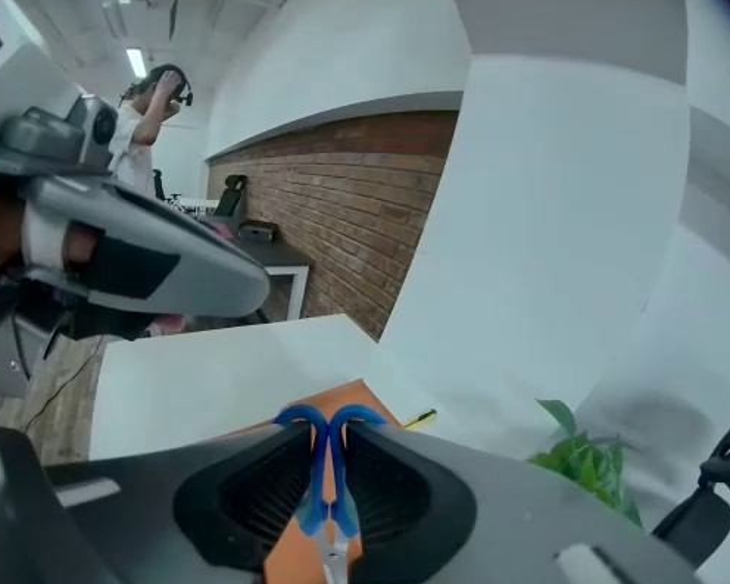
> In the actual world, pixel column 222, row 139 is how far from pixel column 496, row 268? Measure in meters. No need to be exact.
about 3.4 metres
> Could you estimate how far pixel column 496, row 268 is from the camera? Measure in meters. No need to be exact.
about 0.4 metres
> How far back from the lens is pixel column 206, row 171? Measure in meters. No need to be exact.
about 3.8 metres
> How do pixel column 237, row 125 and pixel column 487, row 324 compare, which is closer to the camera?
pixel column 487, row 324
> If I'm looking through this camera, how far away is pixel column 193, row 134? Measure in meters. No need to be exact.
about 3.3 metres
